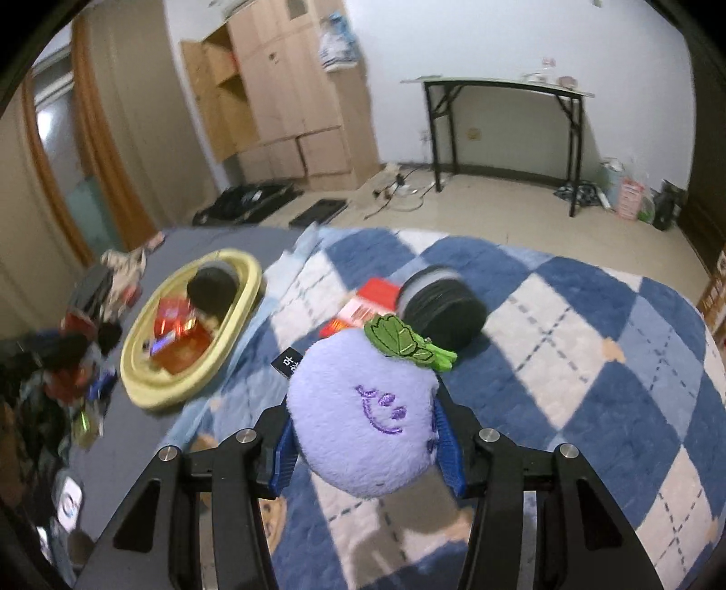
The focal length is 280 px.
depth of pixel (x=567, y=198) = 1.275 m
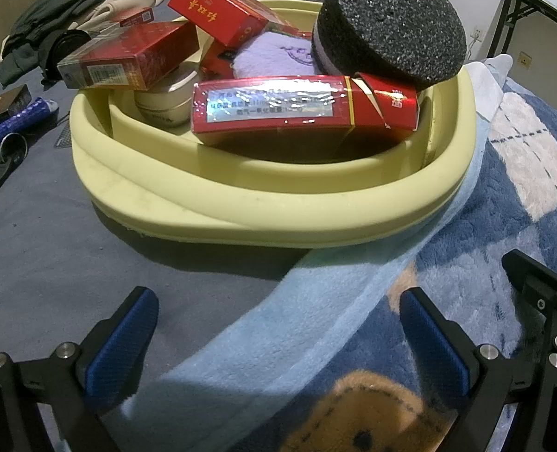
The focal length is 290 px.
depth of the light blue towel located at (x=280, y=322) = 0.094 m
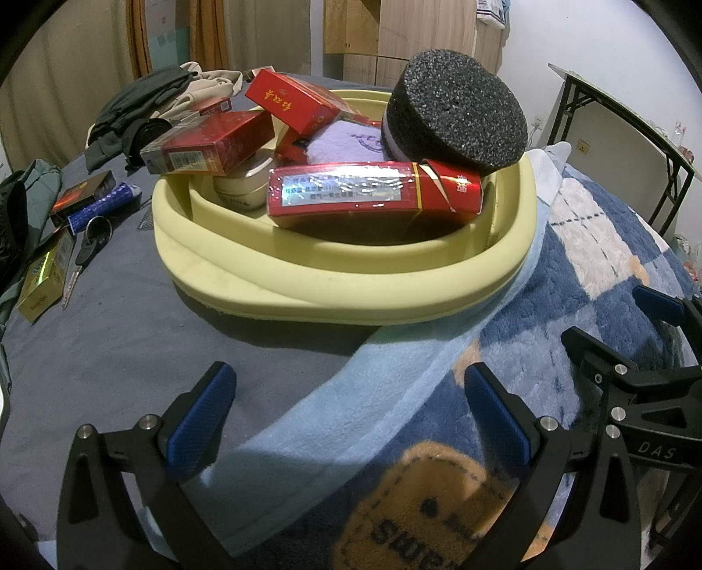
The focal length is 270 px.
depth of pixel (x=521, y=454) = 0.055 m
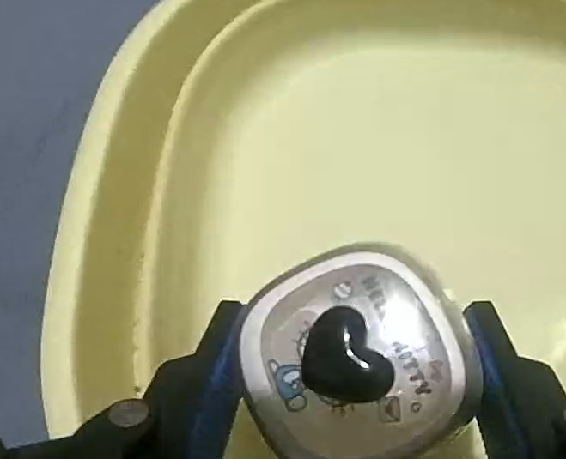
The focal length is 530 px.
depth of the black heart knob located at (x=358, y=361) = 0.089 m
